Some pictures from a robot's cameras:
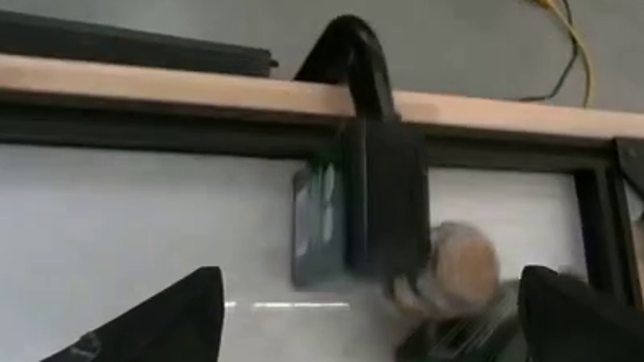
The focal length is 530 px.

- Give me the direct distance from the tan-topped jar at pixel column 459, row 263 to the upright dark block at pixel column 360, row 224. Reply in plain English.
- 5.3cm or so.
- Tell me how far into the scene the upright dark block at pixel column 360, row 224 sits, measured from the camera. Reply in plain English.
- It's about 18.9cm away.
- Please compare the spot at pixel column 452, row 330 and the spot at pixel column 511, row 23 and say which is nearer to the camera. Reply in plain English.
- Looks like the spot at pixel column 452, row 330.
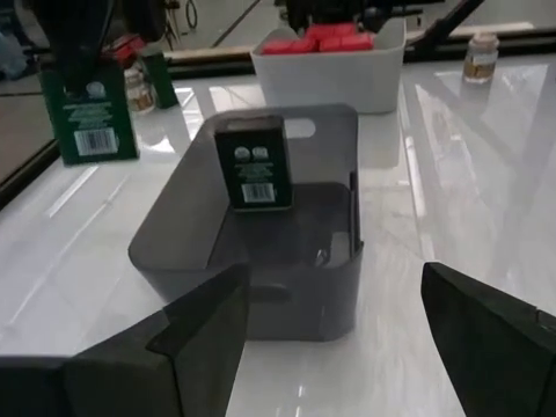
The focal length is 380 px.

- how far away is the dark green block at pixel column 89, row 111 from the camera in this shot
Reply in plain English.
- Depth: 30.6cm.
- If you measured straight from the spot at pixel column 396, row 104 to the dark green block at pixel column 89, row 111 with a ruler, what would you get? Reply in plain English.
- Roughly 35.6cm.
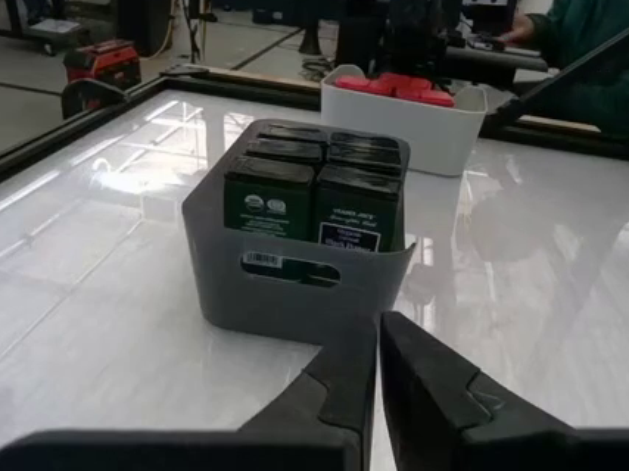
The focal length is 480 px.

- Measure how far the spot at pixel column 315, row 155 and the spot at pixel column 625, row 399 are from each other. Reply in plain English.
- Just about 27.3cm.
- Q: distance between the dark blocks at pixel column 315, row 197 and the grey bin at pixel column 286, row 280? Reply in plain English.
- The distance is about 7.1cm.
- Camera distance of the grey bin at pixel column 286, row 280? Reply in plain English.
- Roughly 29.5cm from the viewpoint.
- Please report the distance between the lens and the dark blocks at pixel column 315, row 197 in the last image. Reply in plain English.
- The camera is 33.6cm from the dark blocks at pixel column 315, row 197 in the last image.
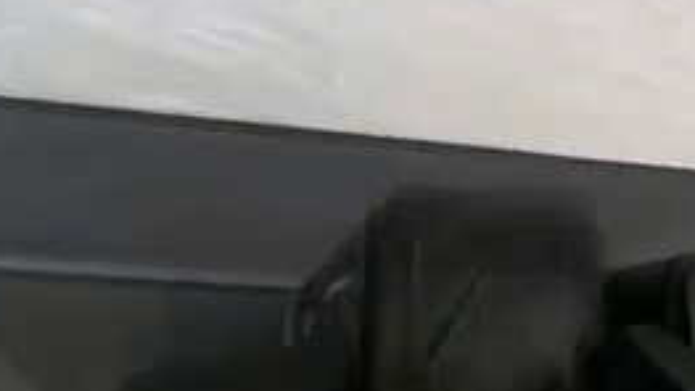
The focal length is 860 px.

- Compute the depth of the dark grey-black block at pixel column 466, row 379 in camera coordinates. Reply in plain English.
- Around 8.9cm.
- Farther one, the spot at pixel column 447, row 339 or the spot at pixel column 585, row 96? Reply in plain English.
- I'd go with the spot at pixel column 585, row 96.
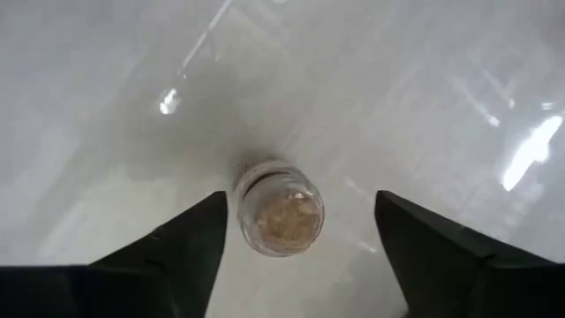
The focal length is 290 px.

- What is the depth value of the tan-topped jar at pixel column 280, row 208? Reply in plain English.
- I'd estimate 13.1cm.
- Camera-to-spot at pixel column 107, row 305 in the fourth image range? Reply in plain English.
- 17.8cm or so.
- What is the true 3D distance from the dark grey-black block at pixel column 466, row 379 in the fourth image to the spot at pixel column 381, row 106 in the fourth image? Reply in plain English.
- 12.8cm
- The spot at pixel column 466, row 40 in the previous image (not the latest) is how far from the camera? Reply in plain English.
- I'd estimate 21.8cm.
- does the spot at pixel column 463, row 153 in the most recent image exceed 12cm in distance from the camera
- Yes
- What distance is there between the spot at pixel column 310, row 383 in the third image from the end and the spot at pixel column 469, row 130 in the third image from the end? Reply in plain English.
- Approximately 52.7cm.
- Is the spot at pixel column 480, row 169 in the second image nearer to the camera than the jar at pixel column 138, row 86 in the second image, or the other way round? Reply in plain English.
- The spot at pixel column 480, row 169 in the second image, I think.
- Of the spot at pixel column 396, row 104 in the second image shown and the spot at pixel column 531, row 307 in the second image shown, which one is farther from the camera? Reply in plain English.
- the spot at pixel column 396, row 104 in the second image shown
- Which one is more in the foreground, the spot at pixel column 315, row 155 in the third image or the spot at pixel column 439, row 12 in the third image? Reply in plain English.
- Should be the spot at pixel column 315, row 155 in the third image.
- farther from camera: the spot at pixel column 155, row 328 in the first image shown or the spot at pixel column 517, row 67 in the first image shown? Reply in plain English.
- The spot at pixel column 517, row 67 in the first image shown is the farther one.
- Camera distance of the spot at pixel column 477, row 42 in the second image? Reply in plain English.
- 48.7cm, roughly.
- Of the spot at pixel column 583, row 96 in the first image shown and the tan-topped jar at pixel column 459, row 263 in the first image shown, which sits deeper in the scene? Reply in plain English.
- The spot at pixel column 583, row 96 in the first image shown, it's more distant.
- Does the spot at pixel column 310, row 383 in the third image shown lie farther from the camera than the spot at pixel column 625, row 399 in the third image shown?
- No
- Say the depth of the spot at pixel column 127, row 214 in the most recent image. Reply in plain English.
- Close to 16.0cm.
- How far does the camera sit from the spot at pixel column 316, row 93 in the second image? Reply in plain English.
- The camera is 47.9cm from the spot at pixel column 316, row 93 in the second image.
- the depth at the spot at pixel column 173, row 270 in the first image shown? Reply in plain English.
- I'd say 24.1cm.
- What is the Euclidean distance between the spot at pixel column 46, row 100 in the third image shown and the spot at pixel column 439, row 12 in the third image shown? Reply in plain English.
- Around 313.5cm, point to point.
